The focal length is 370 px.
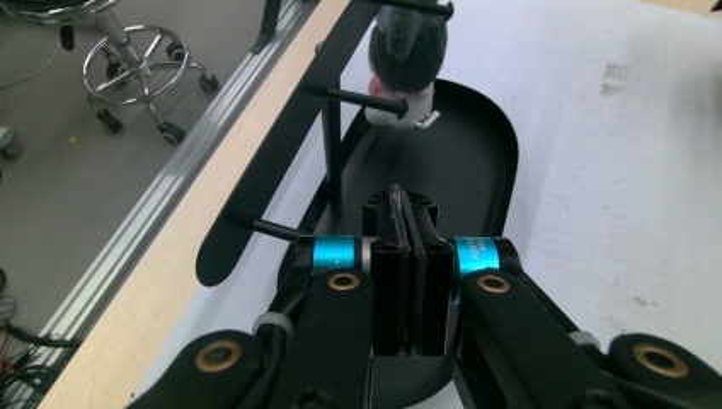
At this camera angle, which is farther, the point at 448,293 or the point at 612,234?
the point at 612,234

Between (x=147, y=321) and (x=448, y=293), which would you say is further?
(x=147, y=321)

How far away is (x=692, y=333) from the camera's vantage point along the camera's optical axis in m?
0.286

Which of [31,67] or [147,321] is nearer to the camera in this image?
[147,321]

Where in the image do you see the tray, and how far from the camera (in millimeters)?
(489,161), 354 millimeters

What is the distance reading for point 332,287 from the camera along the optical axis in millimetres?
71

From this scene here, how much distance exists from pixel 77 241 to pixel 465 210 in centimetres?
112.0

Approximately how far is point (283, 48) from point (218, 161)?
106.4 cm

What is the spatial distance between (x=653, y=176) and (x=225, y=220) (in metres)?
0.391

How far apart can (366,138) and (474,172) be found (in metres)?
0.108

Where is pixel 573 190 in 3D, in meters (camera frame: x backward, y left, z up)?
(-0.340, -0.198, 0.012)

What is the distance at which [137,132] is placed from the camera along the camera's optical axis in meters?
1.163

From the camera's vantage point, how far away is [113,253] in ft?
3.277

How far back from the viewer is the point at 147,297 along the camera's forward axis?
323 millimetres

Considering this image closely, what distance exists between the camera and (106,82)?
1.135m

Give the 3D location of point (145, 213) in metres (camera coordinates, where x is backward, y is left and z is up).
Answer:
(-1.046, 0.610, -0.031)

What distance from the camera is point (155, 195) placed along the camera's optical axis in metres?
1.072

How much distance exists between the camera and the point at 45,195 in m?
1.077

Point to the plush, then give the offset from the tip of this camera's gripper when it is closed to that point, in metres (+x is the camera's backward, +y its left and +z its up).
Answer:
(409, 51), offset (-0.140, -0.023, 0.110)
